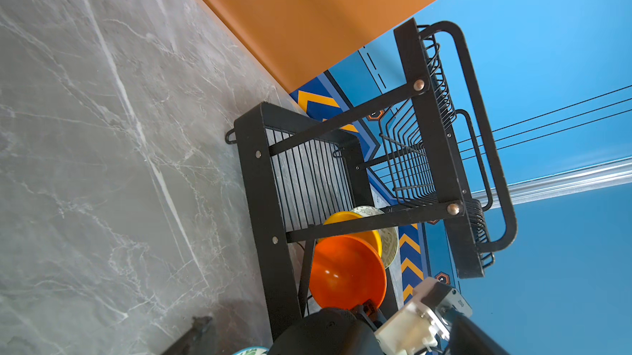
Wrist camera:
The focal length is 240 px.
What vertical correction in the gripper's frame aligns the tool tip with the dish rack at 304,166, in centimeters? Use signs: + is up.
-6.9
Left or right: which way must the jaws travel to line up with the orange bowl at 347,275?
right
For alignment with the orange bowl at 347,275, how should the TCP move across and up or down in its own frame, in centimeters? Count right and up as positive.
1.6, -15.9
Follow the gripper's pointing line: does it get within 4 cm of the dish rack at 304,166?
No
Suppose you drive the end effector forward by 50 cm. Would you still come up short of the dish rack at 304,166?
No
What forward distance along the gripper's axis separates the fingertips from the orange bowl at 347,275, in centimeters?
19.0
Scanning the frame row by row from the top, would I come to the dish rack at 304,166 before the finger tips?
Yes
